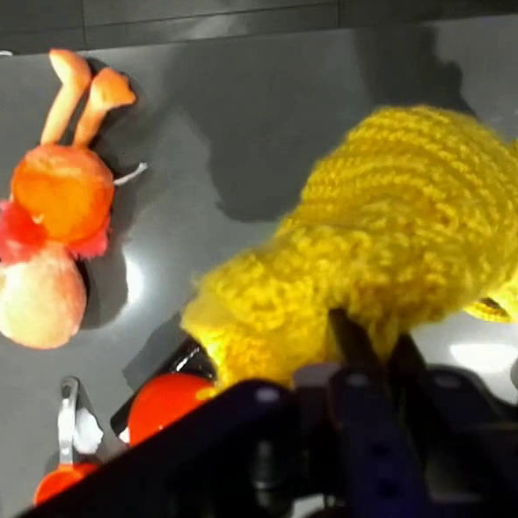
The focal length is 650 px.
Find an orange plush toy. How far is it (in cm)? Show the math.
Position in the image: (54, 214)
Endpoints: (18, 343), (110, 69)
Size in pixels = sqrt((110 - 18)^2 + (343 - 69)^2) = 289 px
Physical size: about 22.6 cm
Distance from the camera = focal length * physical size / size in pixels = 650 * 22.6 / 289 = 50.8 cm
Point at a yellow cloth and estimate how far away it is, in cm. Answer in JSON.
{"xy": [417, 236], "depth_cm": 17.0}
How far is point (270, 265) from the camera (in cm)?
17.1
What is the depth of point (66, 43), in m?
1.507
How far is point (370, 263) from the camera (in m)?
0.163
